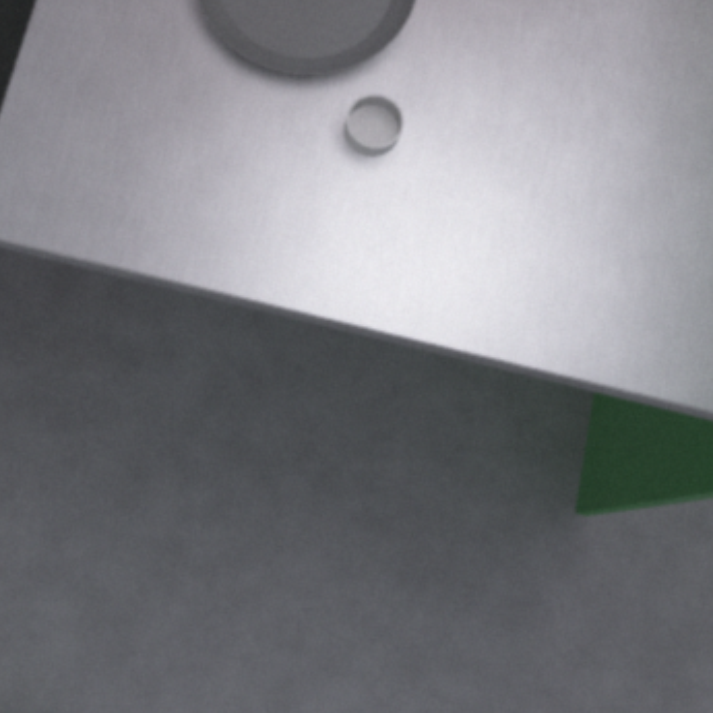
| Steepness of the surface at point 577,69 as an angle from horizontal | 0° |
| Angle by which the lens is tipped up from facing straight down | 13° |
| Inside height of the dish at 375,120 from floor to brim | 2.2 cm |
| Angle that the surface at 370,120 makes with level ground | 0° |
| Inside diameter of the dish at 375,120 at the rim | 4.9 cm |
